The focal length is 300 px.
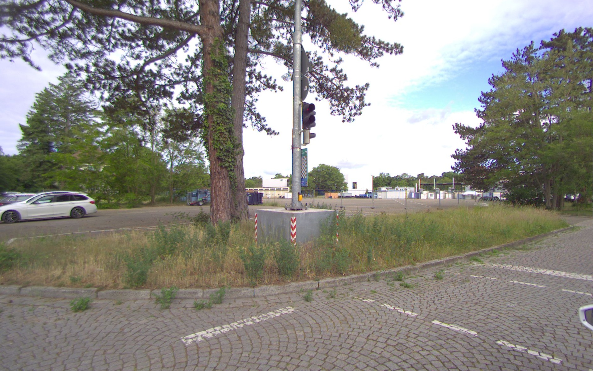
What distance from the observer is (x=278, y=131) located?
16.8 meters

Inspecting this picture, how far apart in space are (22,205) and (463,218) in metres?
22.1

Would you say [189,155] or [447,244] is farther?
[189,155]

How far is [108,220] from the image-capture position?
1466 cm

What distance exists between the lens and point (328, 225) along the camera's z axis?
6933mm

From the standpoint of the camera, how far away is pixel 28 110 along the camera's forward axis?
245ft

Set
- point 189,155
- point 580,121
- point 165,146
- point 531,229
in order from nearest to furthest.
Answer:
point 531,229 → point 580,121 → point 165,146 → point 189,155

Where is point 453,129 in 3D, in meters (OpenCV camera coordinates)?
(20.82, -7.56, 40.99)

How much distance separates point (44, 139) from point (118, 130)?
6196cm

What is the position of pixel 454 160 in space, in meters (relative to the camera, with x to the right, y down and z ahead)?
(20.45, -3.41, 39.86)

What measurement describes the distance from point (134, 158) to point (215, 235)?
83.8 ft

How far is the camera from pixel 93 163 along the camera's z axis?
24.6m

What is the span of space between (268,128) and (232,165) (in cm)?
662

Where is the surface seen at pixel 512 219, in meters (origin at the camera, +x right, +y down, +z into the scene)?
(9.00, 1.29, 12.82)

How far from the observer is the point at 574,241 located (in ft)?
33.1

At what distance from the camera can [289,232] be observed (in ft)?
20.4

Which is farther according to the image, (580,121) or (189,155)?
(189,155)

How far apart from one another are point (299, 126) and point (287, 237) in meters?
2.47

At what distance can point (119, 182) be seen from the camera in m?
29.4

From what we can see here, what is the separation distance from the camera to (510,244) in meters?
9.93

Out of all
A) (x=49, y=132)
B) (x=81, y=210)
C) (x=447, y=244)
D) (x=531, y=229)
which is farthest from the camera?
(x=49, y=132)

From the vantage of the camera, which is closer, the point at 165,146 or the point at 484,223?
the point at 484,223

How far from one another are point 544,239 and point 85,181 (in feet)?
99.4
